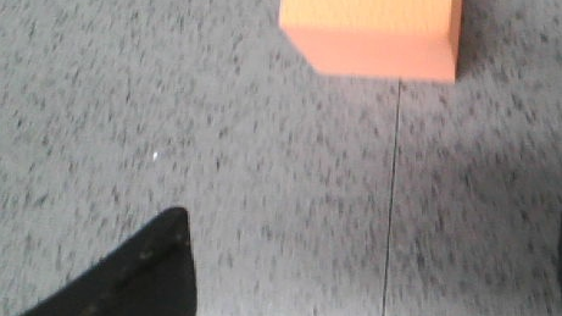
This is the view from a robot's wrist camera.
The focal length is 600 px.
(1) Find the left/right offset of the orange cube relative to the tips of the gripper.
Solution: 0.2 centimeters to the left
(2) Homework: in the wrist camera image, how far above or below the gripper axis is the orange cube?
Solution: 2.2 centimeters up
(3) depth of the orange cube
Solution: 20.3 centimeters
